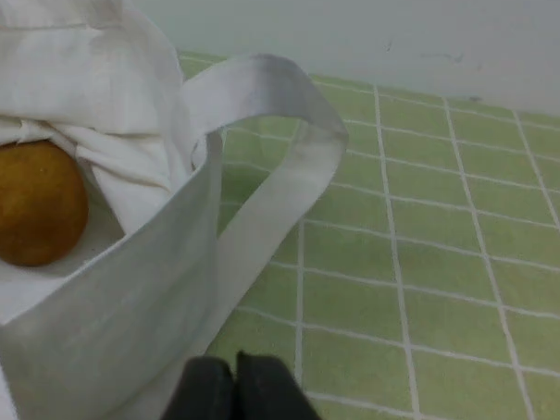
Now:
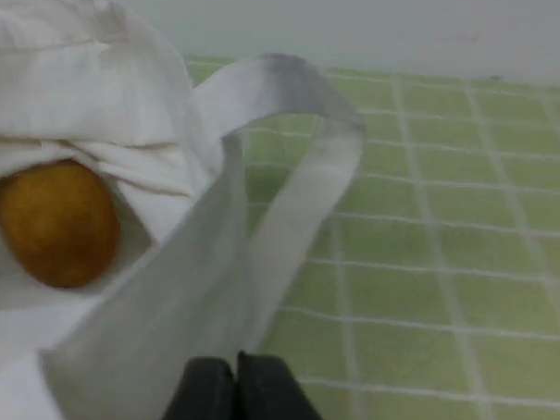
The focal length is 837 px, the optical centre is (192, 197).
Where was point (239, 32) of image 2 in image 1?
[229, 23]
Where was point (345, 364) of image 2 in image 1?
[296, 368]
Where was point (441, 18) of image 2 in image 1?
[428, 33]
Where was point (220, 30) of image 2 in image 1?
[211, 18]
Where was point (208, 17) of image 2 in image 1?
[200, 4]
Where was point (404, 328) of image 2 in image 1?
[357, 340]
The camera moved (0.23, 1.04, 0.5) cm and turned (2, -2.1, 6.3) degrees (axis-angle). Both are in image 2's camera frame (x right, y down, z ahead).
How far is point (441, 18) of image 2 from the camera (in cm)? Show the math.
In image 1: (428, 33)
Lens distortion: small
Corrected for the turn = (428, 33) rotated by (-2, 2.1, -6.3) degrees = (442, 35)
Shift in y = 35 - 18 = 17 px
Pixels from centre = 35 - 197 = -162 px
Depth = (focal length * move down - pixels from centre * move ahead) / shift = (837 * 1.04 - (-162) * 0.5) / 17 = (870.48 - (-81)) / 17 = 951.48 / 17 = 56.0 cm
